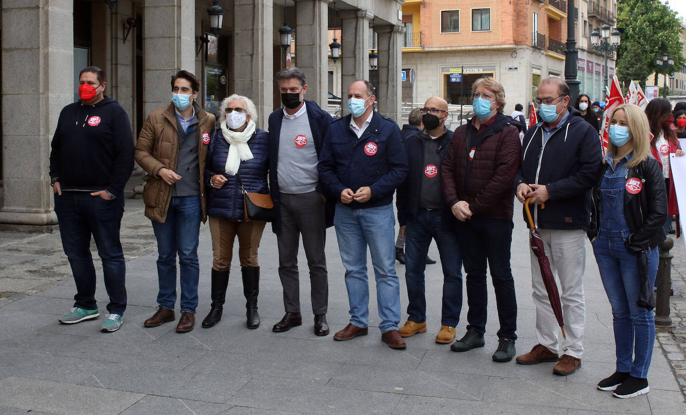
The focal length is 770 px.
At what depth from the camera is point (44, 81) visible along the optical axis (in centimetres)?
1037

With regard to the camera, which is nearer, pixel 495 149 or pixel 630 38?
pixel 495 149

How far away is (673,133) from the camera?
23.7 ft

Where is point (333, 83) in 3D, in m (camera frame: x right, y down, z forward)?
(-0.60, -8.12, 50.34)

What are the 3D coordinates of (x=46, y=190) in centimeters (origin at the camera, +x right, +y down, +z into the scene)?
(-402, -23, 1043)

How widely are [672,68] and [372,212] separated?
56902 millimetres

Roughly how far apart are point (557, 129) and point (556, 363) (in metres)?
1.60

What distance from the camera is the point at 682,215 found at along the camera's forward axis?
534 centimetres

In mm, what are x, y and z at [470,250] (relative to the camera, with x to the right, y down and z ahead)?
(924, 313, 5574)

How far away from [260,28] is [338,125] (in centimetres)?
1031

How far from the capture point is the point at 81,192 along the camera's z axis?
6.04 meters

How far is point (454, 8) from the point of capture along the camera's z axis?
4897cm

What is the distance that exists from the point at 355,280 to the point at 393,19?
19.2m

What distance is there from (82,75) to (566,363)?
420 centimetres

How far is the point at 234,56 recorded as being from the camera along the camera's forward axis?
15852 mm

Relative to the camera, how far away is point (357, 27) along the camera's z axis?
21203mm

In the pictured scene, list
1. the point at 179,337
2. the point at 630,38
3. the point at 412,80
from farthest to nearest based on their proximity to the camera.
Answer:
the point at 630,38 → the point at 412,80 → the point at 179,337

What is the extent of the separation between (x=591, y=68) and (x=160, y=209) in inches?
2336

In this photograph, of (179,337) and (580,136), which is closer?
(580,136)

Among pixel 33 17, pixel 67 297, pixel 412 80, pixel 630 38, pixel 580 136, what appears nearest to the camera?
pixel 580 136

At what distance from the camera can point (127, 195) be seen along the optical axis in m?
14.4

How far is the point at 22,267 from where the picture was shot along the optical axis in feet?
27.4

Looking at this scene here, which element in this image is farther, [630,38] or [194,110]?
[630,38]
